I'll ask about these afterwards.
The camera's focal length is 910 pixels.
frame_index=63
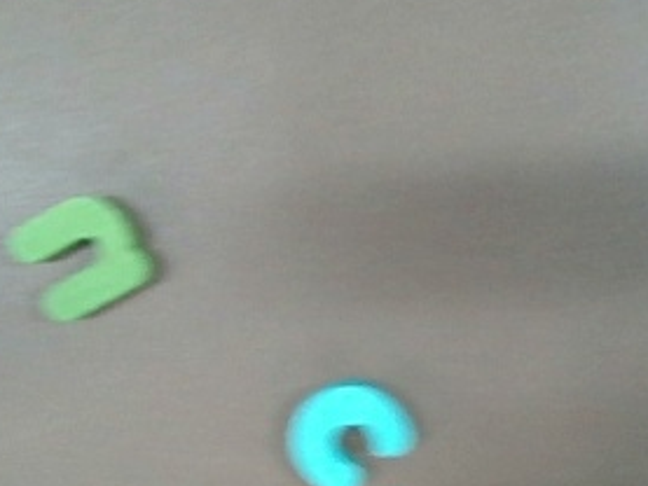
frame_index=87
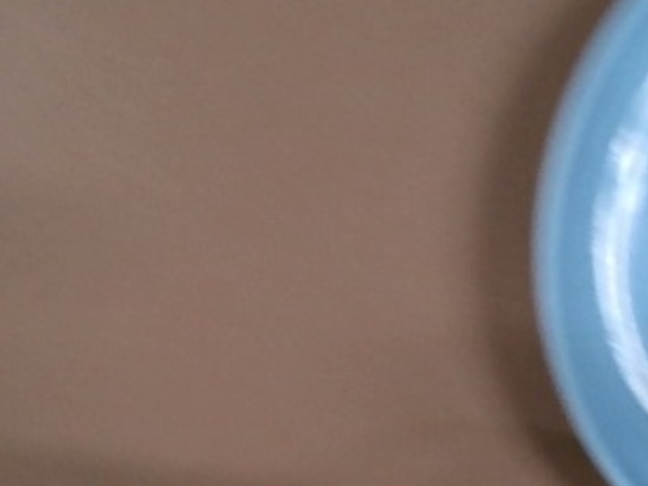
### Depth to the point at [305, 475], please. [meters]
The point at [305, 475] lies at roughly 0.244 meters from the camera.

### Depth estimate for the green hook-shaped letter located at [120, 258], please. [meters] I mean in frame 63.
From the lens, the green hook-shaped letter located at [120, 258] is about 0.196 meters away.

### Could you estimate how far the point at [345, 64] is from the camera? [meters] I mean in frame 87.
The point at [345, 64] has a depth from the camera of 0.242 meters.

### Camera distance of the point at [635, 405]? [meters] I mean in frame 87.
The camera's distance to the point at [635, 405] comes out to 0.239 meters.

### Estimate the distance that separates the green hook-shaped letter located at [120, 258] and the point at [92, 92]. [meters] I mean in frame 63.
The estimated distance from the point at [92, 92] to the green hook-shaped letter located at [120, 258] is 0.037 meters.

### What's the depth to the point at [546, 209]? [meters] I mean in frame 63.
The camera's distance to the point at [546, 209] comes out to 0.202 meters.

